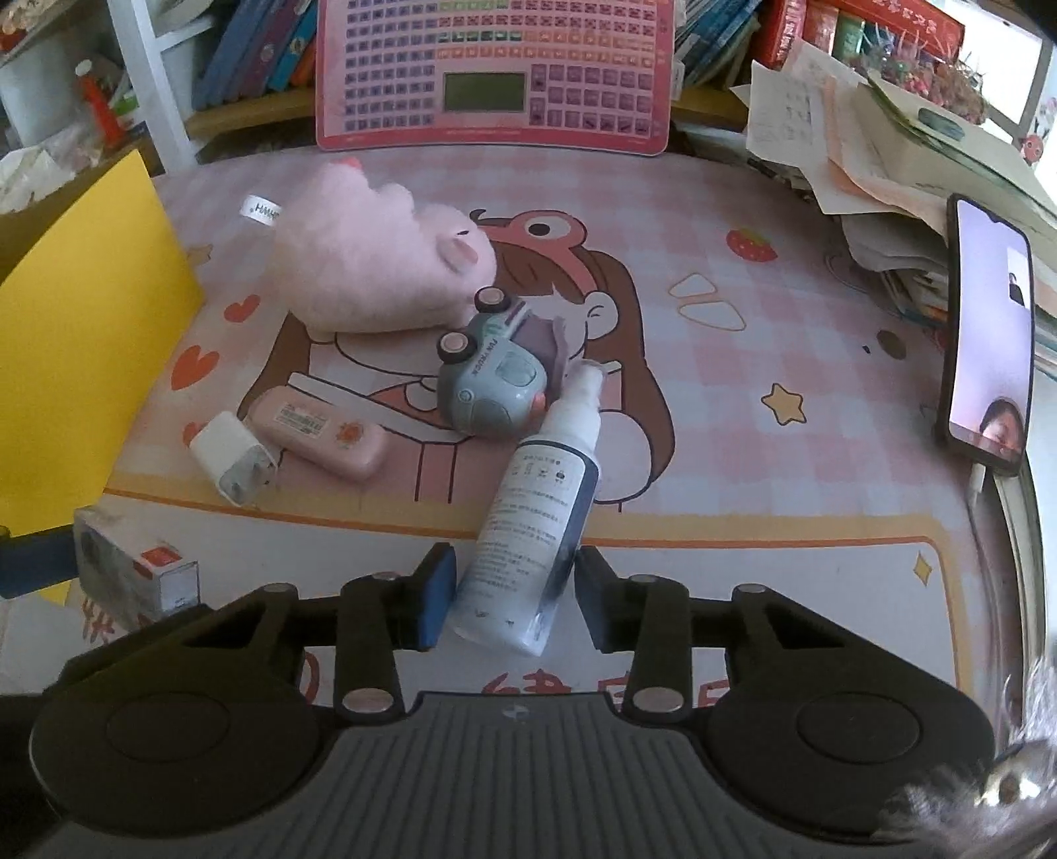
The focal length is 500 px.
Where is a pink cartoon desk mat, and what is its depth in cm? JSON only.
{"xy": [760, 422], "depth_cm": 21.4}
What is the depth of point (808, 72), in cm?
30.8
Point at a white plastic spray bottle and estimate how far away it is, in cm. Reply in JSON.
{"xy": [531, 522], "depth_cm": 13.7}
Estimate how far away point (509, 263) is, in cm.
27.6
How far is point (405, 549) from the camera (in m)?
0.184
